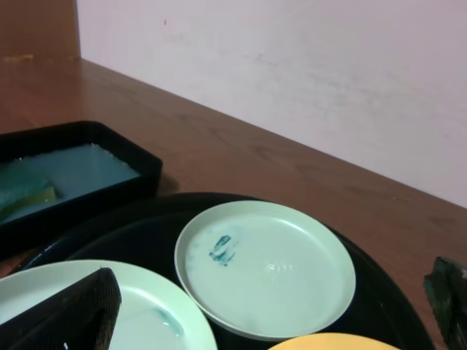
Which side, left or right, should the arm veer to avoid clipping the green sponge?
Right
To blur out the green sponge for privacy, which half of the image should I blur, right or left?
Left
